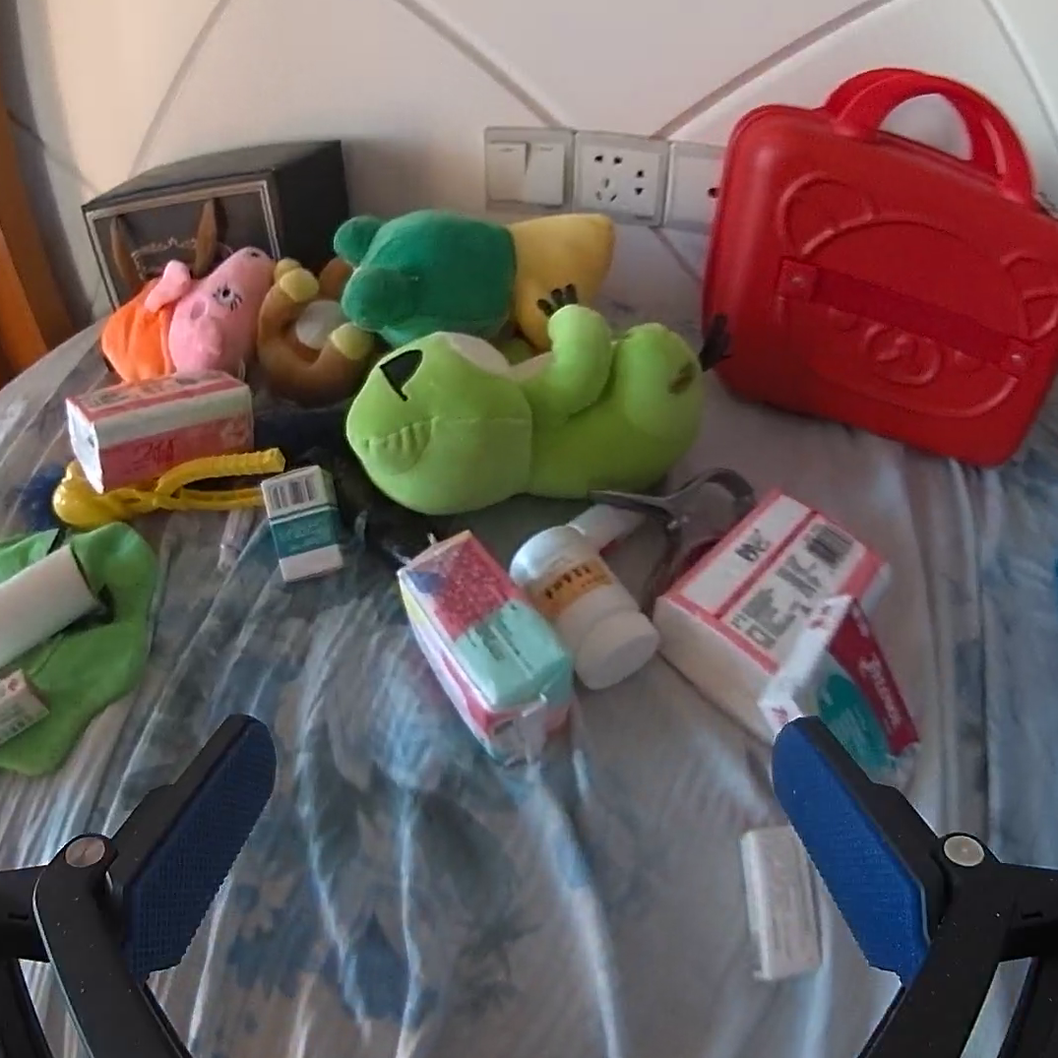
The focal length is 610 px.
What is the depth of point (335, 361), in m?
0.39
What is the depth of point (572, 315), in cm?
30.2
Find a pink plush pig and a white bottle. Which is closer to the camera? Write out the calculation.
Pink plush pig: at (217, 308), depth ≈ 39.3 cm
White bottle: at (561, 570), depth ≈ 29.6 cm
Compare the depths: 29.6 < 39.3
Answer: white bottle
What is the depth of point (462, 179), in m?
0.49
